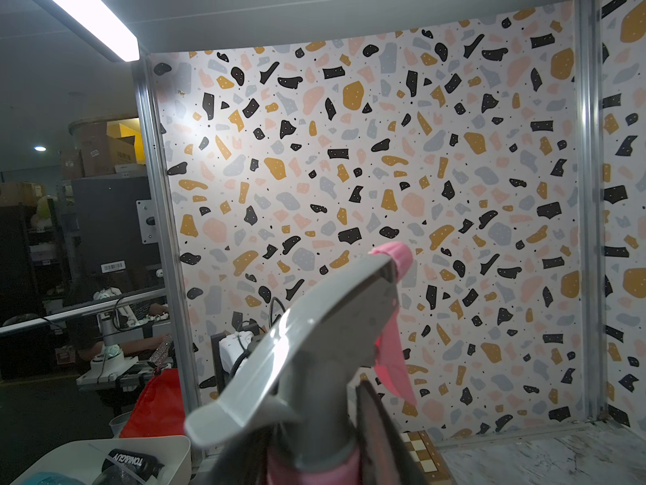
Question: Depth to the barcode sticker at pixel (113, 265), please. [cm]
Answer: 69.3 cm

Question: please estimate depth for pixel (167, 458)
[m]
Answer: 0.625 m

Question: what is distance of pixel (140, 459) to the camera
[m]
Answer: 0.602 m

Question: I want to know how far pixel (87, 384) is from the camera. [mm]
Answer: 1026 mm

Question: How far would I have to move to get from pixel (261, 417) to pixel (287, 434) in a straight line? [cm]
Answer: 1.7 cm

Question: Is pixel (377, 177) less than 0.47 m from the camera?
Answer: no

